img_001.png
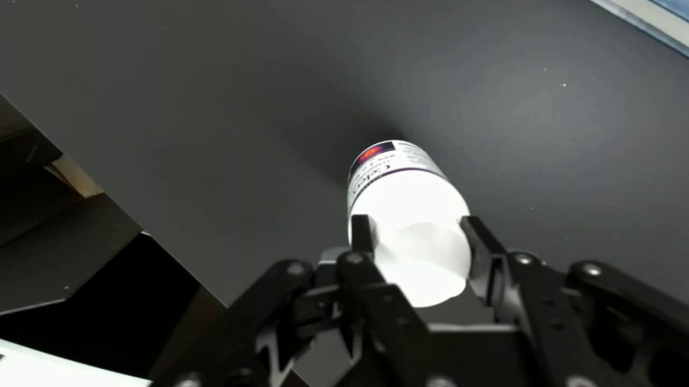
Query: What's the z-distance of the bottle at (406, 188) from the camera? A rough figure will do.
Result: 17 centimetres
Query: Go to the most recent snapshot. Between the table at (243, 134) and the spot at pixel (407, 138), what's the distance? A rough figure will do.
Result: 11 centimetres
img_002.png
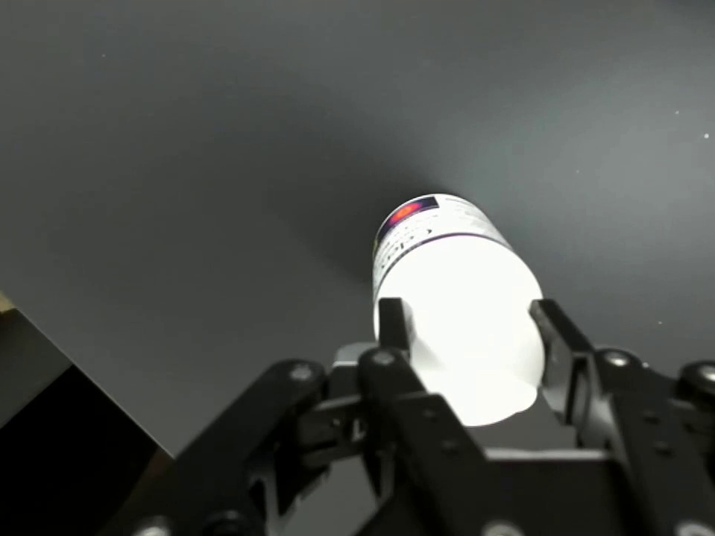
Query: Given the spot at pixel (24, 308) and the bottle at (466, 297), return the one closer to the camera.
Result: the bottle at (466, 297)
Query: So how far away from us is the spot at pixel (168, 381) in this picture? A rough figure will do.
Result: 29 centimetres
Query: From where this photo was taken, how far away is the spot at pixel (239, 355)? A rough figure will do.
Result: 28 centimetres
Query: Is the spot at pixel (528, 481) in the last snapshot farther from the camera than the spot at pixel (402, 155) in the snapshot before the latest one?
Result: no
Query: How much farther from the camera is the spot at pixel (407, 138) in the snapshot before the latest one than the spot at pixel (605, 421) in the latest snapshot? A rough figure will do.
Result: 16 centimetres
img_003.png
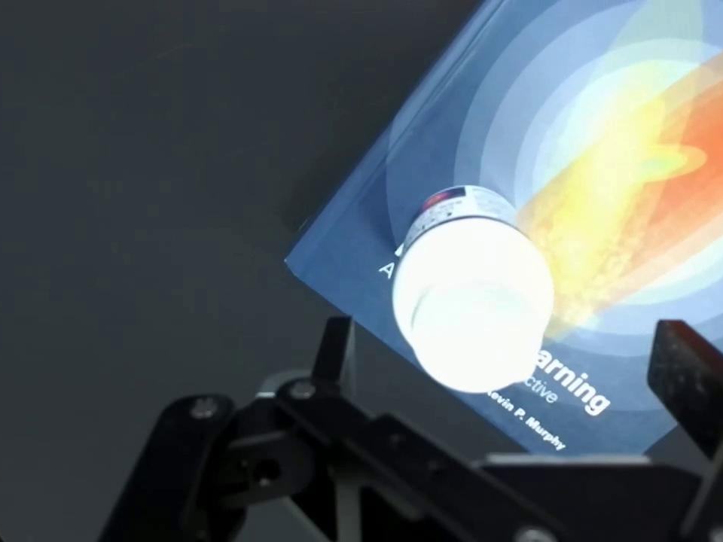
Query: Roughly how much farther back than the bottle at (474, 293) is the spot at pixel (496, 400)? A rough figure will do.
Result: 11 centimetres
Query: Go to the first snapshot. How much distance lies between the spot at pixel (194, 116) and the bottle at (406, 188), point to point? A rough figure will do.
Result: 17 centimetres
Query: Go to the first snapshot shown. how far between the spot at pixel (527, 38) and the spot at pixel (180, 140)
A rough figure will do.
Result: 24 centimetres
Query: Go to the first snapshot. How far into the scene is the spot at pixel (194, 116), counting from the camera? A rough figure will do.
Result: 27 centimetres
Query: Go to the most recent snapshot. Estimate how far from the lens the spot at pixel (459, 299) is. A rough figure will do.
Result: 17 centimetres
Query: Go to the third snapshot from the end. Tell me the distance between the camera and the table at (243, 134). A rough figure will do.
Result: 27 centimetres
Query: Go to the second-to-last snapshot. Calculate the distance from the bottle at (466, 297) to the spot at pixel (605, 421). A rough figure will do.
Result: 6 centimetres
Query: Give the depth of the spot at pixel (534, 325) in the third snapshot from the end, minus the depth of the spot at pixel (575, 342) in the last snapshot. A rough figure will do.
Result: -18 centimetres
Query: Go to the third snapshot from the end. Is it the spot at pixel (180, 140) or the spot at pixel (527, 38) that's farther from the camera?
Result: the spot at pixel (180, 140)
